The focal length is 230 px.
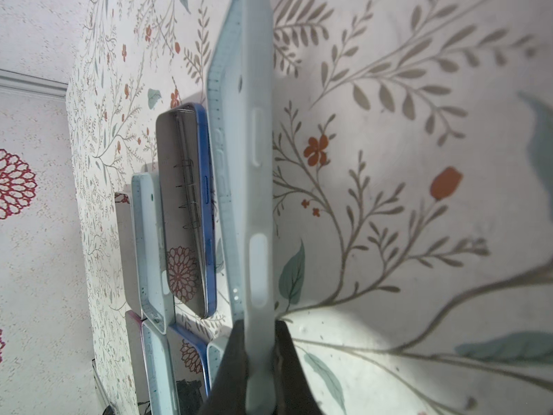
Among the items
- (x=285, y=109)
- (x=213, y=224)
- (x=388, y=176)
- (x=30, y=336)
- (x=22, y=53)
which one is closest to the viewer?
(x=388, y=176)

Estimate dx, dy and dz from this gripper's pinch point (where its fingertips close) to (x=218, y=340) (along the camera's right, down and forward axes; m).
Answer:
(-0.034, 0.040, 0.069)

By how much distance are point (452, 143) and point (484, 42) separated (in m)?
0.025

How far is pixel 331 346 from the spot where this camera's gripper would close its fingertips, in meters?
0.037

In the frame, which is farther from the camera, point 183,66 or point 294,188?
point 183,66

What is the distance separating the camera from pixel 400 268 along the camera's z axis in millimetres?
87

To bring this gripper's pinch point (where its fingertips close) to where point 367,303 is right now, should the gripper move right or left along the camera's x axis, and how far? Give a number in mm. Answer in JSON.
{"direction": "right", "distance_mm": 44}

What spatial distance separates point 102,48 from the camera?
1.016 feet

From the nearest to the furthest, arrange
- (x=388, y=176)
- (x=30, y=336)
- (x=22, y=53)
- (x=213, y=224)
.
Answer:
1. (x=388, y=176)
2. (x=213, y=224)
3. (x=22, y=53)
4. (x=30, y=336)

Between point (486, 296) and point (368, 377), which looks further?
point (368, 377)

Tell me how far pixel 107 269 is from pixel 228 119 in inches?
16.84

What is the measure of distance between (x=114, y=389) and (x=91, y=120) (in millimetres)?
508

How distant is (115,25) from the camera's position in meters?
0.262

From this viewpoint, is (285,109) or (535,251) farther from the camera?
(285,109)

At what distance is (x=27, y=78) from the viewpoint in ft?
1.801

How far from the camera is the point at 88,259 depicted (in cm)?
54.9

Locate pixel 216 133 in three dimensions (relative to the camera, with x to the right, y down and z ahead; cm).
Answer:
(-3.9, -4.5, 14.9)

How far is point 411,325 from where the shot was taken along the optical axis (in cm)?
8.7

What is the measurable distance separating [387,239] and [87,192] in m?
0.604

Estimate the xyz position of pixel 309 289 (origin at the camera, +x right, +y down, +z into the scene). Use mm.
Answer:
(15, 37, 115)

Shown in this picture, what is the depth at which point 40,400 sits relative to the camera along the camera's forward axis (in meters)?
0.574

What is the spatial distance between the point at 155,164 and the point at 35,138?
0.654 m

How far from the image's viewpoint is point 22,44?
45.1 centimetres

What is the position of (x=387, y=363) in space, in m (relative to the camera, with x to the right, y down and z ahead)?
(0.042, 0.056, 0.094)

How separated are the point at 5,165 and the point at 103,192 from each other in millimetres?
420

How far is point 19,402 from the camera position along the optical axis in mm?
545

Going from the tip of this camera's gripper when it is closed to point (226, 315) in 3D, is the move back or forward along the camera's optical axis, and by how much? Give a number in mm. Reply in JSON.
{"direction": "forward", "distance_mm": 69}
